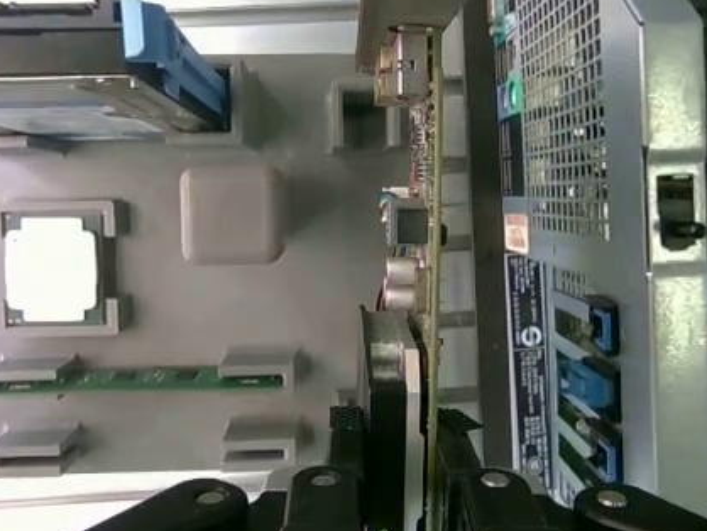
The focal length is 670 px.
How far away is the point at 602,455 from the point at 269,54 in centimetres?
23.5

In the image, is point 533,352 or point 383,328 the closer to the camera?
point 383,328

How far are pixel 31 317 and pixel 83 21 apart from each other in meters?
0.187

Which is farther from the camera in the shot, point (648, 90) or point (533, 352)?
point (533, 352)

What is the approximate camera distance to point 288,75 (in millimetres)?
328

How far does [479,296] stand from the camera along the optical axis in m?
0.331

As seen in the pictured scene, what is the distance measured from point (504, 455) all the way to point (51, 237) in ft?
0.805

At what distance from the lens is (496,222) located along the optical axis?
0.325m

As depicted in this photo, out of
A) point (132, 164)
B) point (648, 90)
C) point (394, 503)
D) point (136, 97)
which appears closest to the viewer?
point (394, 503)

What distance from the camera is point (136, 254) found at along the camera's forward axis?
33.3 centimetres

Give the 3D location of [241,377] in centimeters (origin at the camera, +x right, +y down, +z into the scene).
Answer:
(-5.3, 5.3, 32.0)

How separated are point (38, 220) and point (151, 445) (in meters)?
0.124

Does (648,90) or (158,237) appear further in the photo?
(158,237)

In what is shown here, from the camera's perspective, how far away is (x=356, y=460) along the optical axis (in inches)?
4.70

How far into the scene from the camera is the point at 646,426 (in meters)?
0.182

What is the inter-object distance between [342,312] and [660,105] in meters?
0.202

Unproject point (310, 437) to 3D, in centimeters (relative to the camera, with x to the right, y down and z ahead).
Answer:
(-2.1, 8.6, 34.1)

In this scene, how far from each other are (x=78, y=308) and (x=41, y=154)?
78 mm

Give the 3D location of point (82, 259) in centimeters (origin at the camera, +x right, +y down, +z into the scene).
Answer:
(-12.9, -0.3, 31.8)

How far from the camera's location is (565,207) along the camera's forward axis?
0.240 m

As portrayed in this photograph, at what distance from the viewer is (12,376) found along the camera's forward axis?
1.026 ft

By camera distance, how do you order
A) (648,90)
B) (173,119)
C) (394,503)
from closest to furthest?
1. (394,503)
2. (648,90)
3. (173,119)

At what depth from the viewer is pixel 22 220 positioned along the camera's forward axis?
31.7cm
